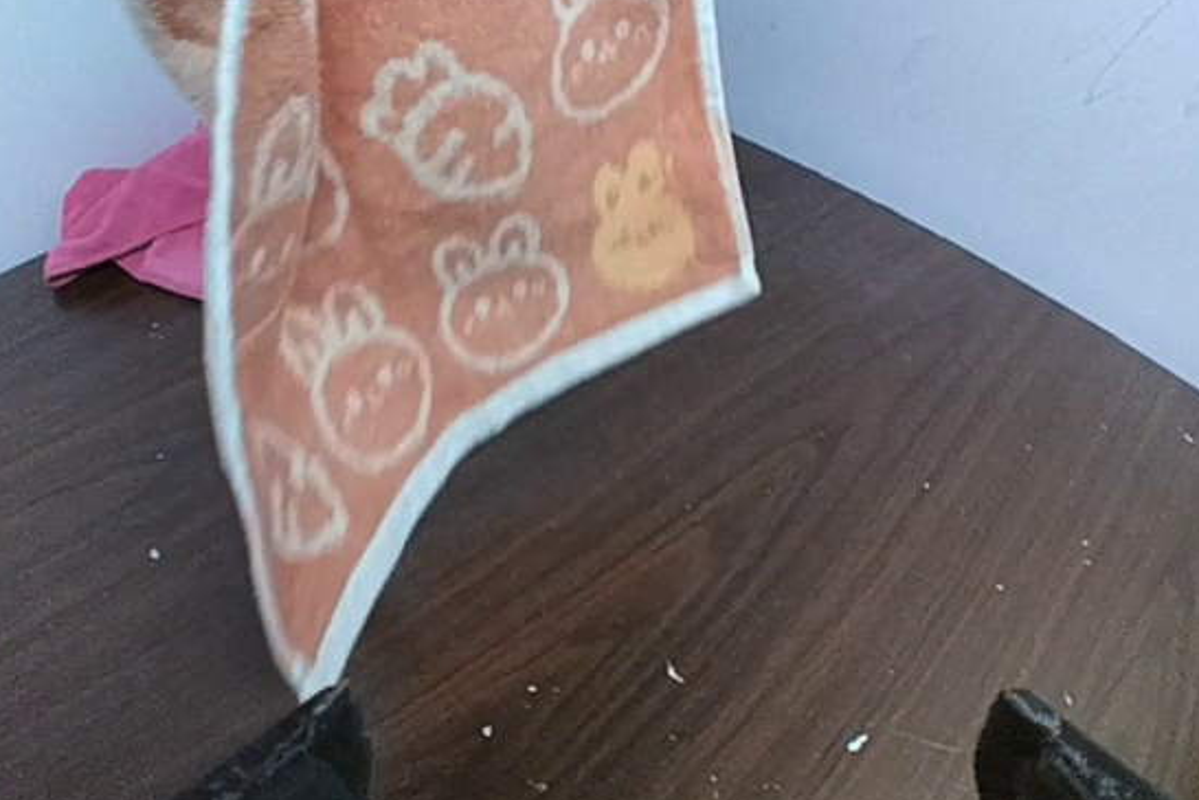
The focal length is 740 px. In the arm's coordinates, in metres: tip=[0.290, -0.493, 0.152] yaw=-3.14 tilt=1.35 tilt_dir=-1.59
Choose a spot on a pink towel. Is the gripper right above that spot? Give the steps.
Pink towel: pixel (137, 218)
Going straight down, the gripper lands: below the picture
Error right in the picture ≈ -0.311 m
Error up in the picture ≈ 0.286 m
Picture right, in the arm's axes = (cos(yaw), sin(yaw)) = (cos(-3.14), sin(-3.14)) = (-1.000, -0.002)
Picture up, in the arm's axes = (-sin(yaw), cos(yaw)) = (0.002, -1.000)
Move = error right × picture right + error up × picture up = -0.311 × (-1.000, -0.002) + 0.286 × (0.002, -1.000) = (0.312, -0.285) m
Goal = tip + move = (0.290, -0.493) + (0.312, -0.285) = (0.602, -0.778) m
Length of the move = √(0.312² + (-0.285)²) = 0.423 m
Lined up (within 0.02 m)? 0.423 ≥ 0.02, so no
